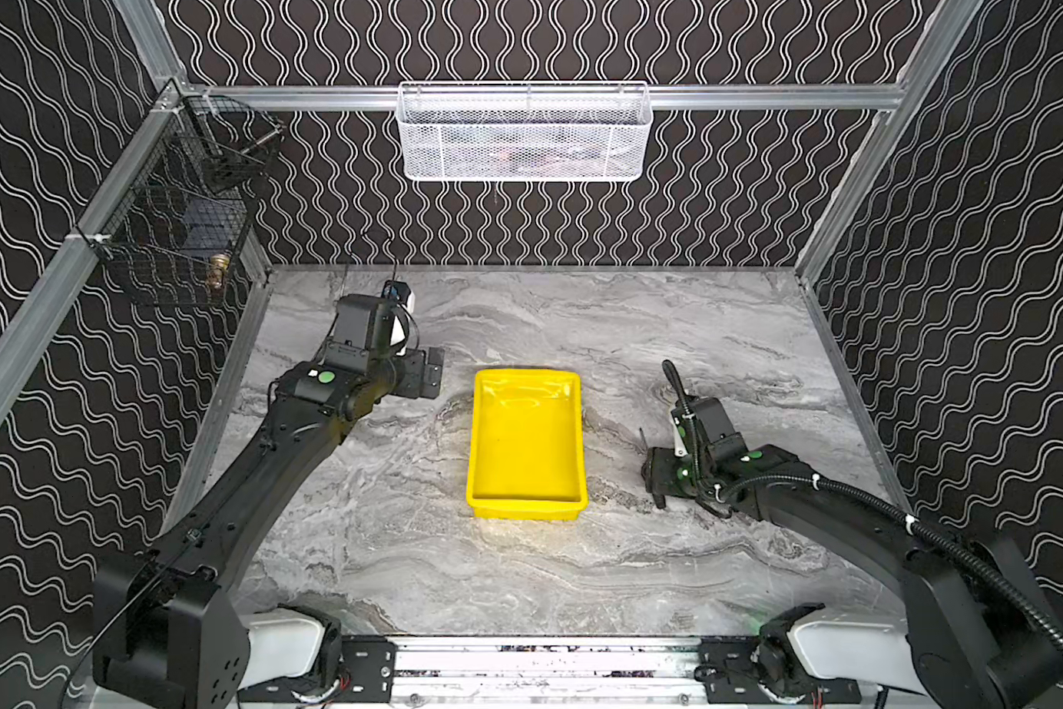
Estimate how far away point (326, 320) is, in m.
1.147
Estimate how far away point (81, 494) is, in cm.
74.9
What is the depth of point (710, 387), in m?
1.048
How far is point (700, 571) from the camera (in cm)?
84.6
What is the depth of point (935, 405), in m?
0.884
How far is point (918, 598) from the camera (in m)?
0.444
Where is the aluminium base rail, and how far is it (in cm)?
(629, 671), 77.3 cm
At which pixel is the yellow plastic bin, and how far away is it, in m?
(527, 459), 0.957 m
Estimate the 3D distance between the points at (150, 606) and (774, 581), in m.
0.793
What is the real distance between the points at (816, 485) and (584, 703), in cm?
42.9
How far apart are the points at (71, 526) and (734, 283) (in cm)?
119.4
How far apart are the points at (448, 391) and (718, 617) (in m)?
0.549
